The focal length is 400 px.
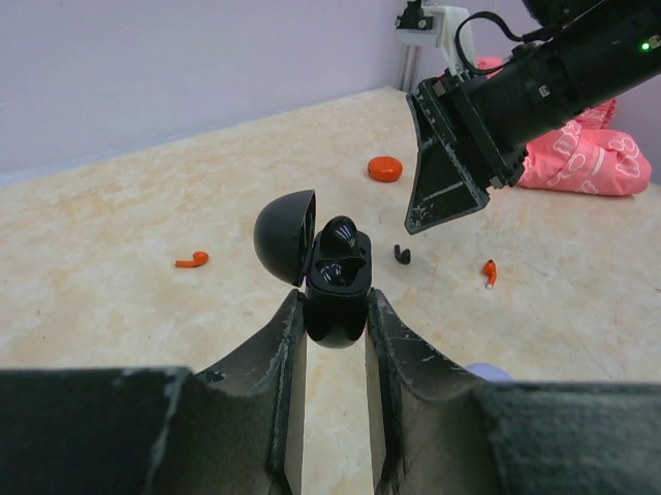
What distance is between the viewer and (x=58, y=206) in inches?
18.30

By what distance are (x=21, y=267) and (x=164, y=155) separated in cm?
25.7

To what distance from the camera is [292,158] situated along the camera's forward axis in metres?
0.602

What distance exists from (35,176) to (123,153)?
4.42 inches

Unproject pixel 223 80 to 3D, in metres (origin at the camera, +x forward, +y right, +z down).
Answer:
(0.638, -0.178, -0.266)

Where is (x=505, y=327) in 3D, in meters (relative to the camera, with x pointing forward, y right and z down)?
(0.369, 0.156, 0.073)

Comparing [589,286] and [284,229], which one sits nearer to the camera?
[284,229]

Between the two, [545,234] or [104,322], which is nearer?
[104,322]

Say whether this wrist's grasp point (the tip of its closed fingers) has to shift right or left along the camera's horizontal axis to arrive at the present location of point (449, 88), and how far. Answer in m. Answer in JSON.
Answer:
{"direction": "right", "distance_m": 0.078}

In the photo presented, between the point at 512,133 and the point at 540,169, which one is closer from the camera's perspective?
the point at 512,133

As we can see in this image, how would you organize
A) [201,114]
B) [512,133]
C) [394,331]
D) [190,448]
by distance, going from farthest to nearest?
[201,114] > [512,133] > [394,331] > [190,448]

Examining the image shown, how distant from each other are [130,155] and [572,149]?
618 mm

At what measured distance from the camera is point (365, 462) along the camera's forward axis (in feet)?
0.873

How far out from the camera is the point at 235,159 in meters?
0.586

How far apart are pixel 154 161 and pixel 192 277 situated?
26.0cm

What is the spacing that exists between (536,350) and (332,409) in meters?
0.189

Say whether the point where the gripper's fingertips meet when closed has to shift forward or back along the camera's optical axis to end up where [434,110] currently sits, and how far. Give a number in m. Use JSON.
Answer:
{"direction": "forward", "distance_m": 0.132}

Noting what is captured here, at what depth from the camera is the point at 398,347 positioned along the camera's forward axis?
0.092 metres

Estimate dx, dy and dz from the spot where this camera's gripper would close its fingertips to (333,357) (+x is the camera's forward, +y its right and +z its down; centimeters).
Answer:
(18.0, -0.3, 7.0)

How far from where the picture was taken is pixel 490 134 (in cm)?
27.9

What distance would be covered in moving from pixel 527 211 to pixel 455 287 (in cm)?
20.1

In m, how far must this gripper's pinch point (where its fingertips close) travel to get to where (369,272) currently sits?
0.025

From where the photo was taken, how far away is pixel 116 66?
0.525 m

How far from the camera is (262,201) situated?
0.503 metres

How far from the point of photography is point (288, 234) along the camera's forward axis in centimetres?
12.1

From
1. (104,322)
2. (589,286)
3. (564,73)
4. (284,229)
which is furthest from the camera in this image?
(589,286)

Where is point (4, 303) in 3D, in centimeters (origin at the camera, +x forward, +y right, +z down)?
(34.9, -28.9, 4.9)
